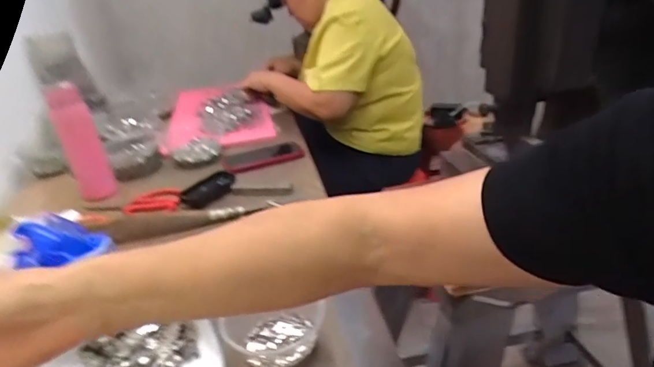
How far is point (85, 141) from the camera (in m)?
0.80
